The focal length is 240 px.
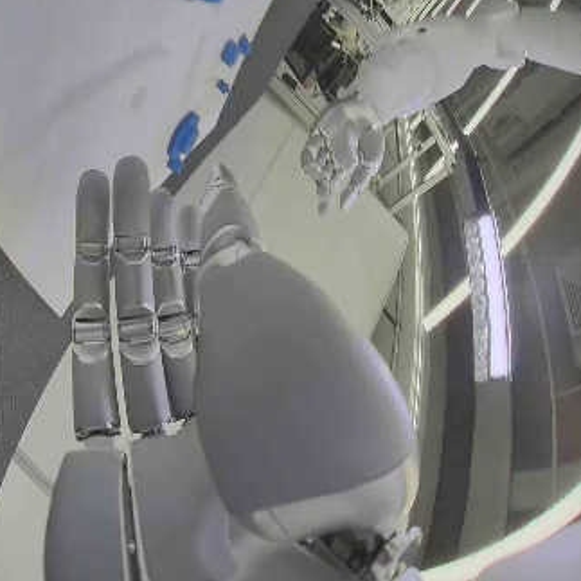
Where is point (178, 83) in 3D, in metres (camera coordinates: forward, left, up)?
(0.197, 0.112, 0.173)

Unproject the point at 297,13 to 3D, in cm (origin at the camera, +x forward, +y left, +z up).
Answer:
(39.6, -3.6, 48.4)

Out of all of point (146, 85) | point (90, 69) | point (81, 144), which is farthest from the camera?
point (146, 85)

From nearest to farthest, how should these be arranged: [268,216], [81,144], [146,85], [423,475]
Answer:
[81,144]
[146,85]
[268,216]
[423,475]

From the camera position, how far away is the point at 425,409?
5.549 ft

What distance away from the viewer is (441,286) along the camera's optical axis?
1.988 m

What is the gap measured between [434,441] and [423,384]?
1.327 feet

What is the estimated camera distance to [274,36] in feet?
1.256

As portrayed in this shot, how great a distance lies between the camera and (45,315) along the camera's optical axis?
19.0 cm

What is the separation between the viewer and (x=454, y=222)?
196.1 cm

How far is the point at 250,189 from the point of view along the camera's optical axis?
118.4 cm

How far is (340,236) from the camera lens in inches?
49.35

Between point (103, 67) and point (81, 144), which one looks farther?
point (81, 144)

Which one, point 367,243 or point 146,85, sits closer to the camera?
point 146,85

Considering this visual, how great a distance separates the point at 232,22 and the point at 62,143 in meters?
0.211

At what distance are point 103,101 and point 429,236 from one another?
2.443 m

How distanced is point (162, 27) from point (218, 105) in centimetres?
26.8

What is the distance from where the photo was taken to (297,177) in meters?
1.231

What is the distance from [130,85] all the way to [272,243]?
41.74 inches

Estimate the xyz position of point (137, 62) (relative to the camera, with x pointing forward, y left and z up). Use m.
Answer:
(0.118, 0.105, 0.131)

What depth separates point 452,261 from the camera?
1.894 meters

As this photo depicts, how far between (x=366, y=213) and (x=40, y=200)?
1339 millimetres

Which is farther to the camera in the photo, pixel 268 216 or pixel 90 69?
pixel 268 216
